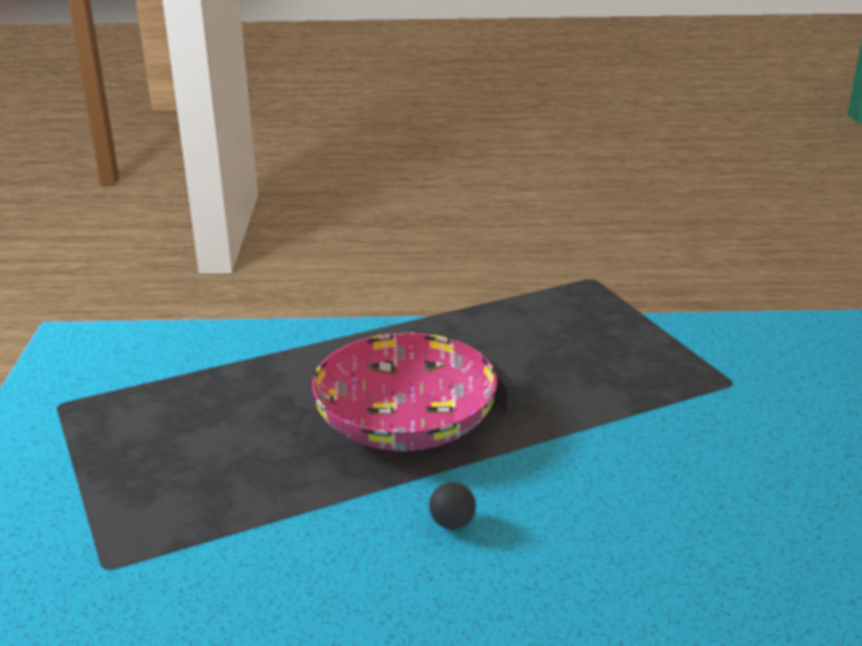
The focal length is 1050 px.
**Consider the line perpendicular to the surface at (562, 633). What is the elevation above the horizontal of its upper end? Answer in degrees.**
90 deg

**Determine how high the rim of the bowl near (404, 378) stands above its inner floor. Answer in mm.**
44 mm

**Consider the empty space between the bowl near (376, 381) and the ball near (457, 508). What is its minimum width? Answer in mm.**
57 mm

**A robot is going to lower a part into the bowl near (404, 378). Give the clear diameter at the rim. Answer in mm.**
171 mm

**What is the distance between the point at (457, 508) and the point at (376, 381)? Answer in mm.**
239 mm

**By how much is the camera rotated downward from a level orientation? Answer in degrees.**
29 deg

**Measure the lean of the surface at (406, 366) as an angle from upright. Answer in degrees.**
51 deg

